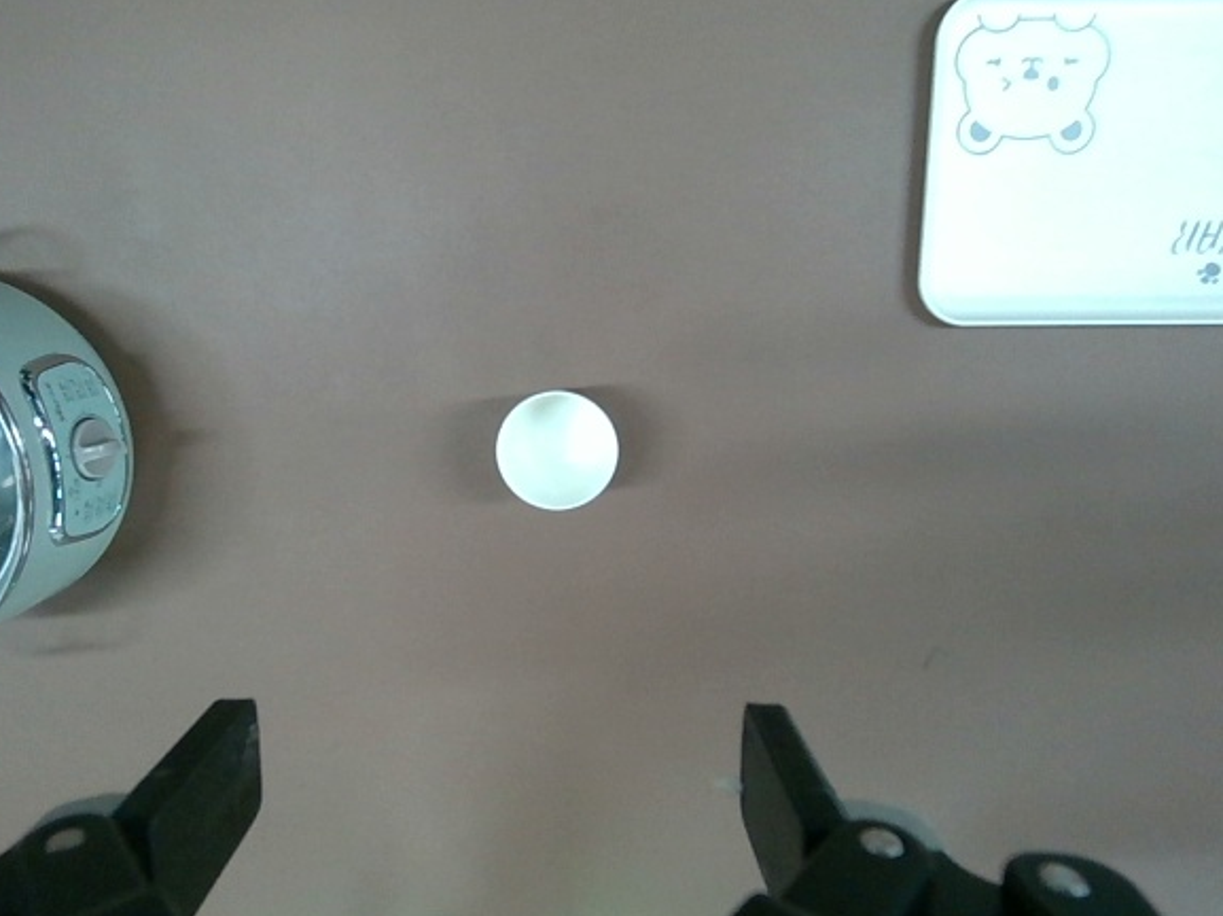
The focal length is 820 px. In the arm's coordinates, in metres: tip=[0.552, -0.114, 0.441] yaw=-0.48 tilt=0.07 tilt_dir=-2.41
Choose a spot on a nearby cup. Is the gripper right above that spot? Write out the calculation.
Nearby cup: pixel (556, 452)
Where the gripper would land: (549, 449)
Offset right in the picture ≈ 0.004 m
Offset up in the picture ≈ -0.001 m
Picture right, in the arm's axes = (cos(yaw), sin(yaw)) = (cos(-0.48), sin(-0.48)) = (0.887, -0.462)
Picture up, in the arm's axes = (-sin(yaw), cos(yaw)) = (0.462, 0.887)
Move = offset right × picture right + offset up × picture up = 0.004 × (0.887, -0.462) + (-0.001) × (0.462, 0.887) = (0.003, -0.003) m
New position = tip + move = (0.552, -0.114) + (0.003, -0.003) = (0.555, -0.117) m
Length of the move = √(0.003² + (-0.003)²) = 0.004 m
Lined up (within 0.02 m)? 0.004 < 0.02, so yes
